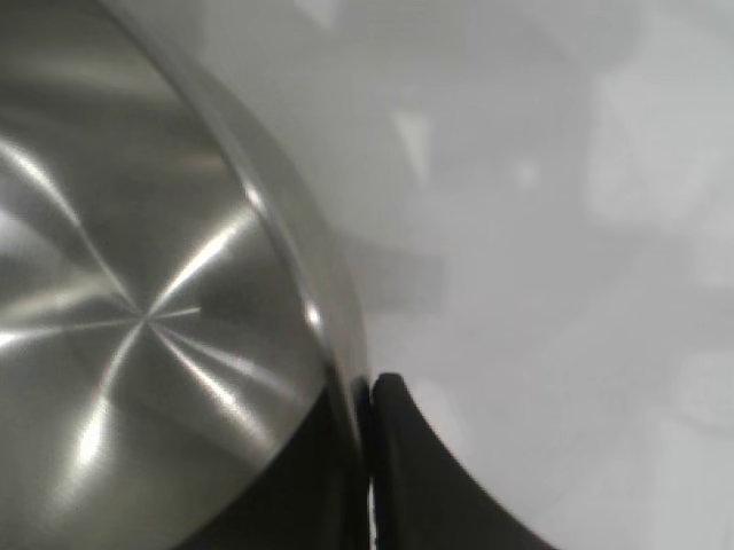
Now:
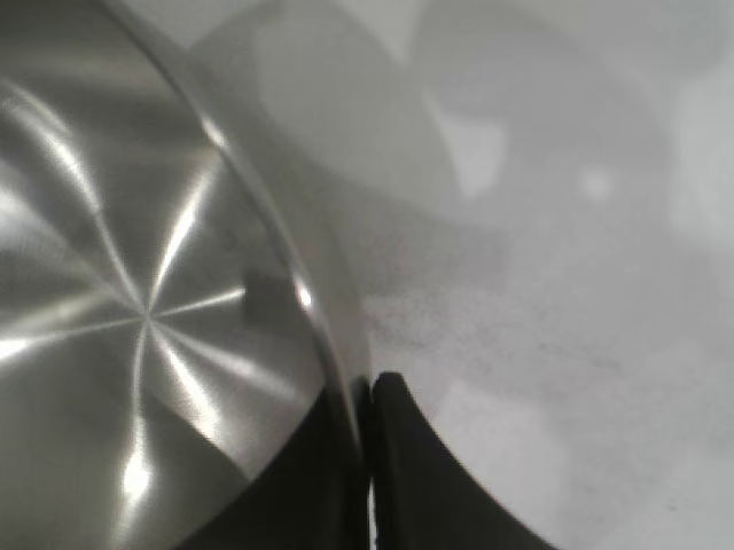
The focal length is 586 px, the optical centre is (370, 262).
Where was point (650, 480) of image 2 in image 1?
hidden
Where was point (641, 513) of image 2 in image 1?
hidden
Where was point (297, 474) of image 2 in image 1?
on the gripper
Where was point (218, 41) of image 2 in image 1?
out of view
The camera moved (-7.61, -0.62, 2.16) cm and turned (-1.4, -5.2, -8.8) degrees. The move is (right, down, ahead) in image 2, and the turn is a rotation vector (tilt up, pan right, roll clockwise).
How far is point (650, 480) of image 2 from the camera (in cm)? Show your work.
Match in image 1: hidden, so can't triangulate
Depth by eye ≈ 19.9 cm
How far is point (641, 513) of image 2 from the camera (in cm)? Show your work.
Match in image 1: hidden, so can't triangulate
Depth by eye ≈ 20.2 cm
